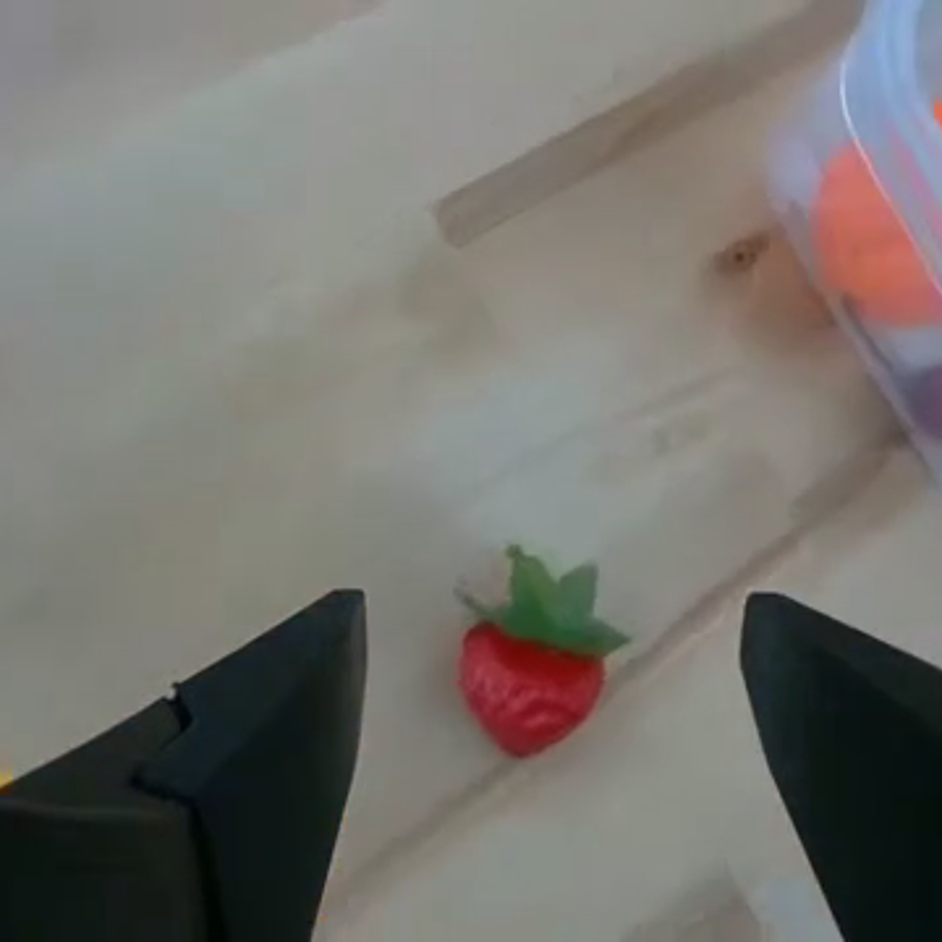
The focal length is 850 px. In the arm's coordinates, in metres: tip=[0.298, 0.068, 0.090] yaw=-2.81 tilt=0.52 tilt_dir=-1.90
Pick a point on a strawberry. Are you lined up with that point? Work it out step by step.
Strawberry: at (535, 676)
Where the gripper would land: (398, 583)
Error right in the image ≈ 0.023 m
Error up in the image ≈ -0.017 m
Image right, in the arm's axes = (cos(yaw), sin(yaw)) = (cos(-2.81), sin(-2.81)) = (-0.946, -0.326)
Image up, in the arm's axes = (-sin(yaw), cos(yaw)) = (0.326, -0.946)
Move = error right × image right + error up × image up = 0.023 × (-0.946, -0.326) + (-0.017) × (0.326, -0.946) = (-0.027, 0.009) m
New position = tip + move = (0.298, 0.068) + (-0.027, 0.009) = (0.271, 0.077) m
Length of the move = √((-0.027)² + 0.009²) = 0.028 m
Lined up (within 0.02 m)? 0.028 ≥ 0.02, so no
